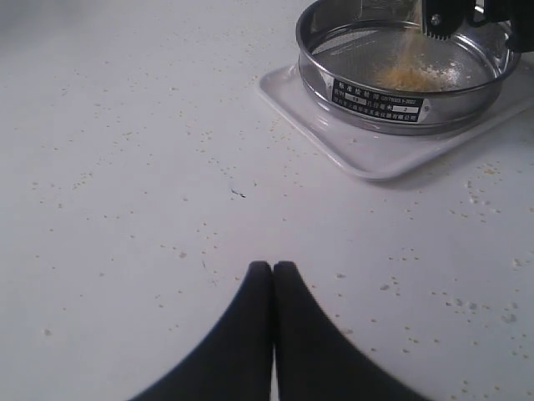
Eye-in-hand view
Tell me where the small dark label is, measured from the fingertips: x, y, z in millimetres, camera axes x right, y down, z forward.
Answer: (78, -100, 223)
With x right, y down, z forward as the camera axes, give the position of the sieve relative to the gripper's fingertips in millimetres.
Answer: (91, -190, 339)
